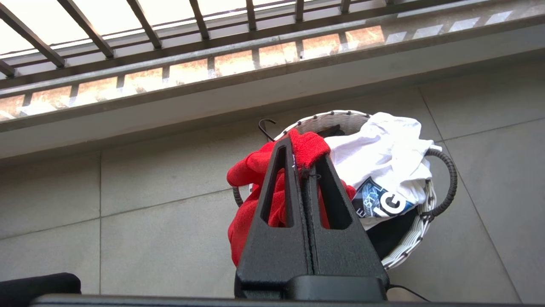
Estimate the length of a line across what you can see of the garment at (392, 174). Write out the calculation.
Actual span ≈ 20.9 cm
Edge pixels: (367, 121), (410, 209)
Span in pixels = √((410 - 367)² + (209 - 121)²) = 98 px
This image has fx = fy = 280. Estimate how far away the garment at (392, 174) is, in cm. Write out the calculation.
Distance = focal length · actual span / span in pixels = 280 · 20.9 / 98 = 59.7 cm
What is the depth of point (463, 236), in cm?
87.5
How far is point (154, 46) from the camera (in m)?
0.75
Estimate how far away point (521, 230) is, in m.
0.88
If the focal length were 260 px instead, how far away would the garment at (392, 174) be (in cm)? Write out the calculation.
Distance = focal length · actual span / span in pixels = 260 · 20.9 / 98 = 55.4 cm
